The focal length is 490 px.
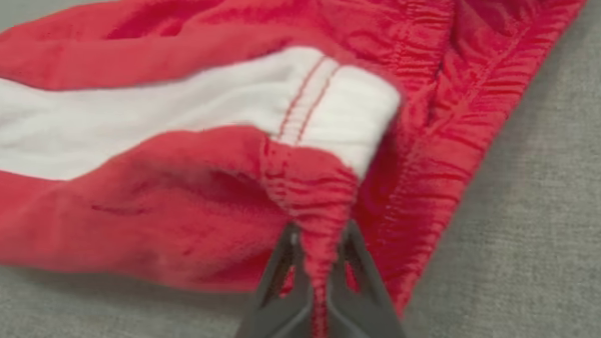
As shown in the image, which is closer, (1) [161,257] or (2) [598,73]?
(1) [161,257]

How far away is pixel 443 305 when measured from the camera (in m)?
0.134

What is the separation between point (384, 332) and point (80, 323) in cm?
14.8

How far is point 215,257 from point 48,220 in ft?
0.197

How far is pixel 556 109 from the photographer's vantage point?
0.505ft

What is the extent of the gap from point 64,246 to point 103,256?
0.015 m

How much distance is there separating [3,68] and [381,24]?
14.1 cm

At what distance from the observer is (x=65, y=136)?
165 mm

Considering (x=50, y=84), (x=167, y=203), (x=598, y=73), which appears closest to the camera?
(x=167, y=203)

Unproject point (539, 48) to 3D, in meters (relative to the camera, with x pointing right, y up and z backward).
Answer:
(0.075, 0.038, -0.156)

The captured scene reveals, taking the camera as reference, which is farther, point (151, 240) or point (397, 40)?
point (397, 40)

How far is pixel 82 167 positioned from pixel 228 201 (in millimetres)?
63

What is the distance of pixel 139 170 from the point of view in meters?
0.129

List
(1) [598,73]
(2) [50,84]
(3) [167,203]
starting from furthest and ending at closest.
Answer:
(2) [50,84], (1) [598,73], (3) [167,203]

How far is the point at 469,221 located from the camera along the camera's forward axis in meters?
0.144

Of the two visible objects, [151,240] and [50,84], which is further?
[50,84]

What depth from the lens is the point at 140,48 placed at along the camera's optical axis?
0.529ft

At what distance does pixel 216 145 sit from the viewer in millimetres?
113

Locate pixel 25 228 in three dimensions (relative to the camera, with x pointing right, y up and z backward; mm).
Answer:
(-87, -19, -155)

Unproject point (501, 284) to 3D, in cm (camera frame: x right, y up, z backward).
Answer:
(5.4, -3.1, -13.2)

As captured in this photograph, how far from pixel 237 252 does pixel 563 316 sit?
0.274 ft

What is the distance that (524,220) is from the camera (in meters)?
0.138

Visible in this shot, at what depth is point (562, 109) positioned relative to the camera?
15.3 centimetres
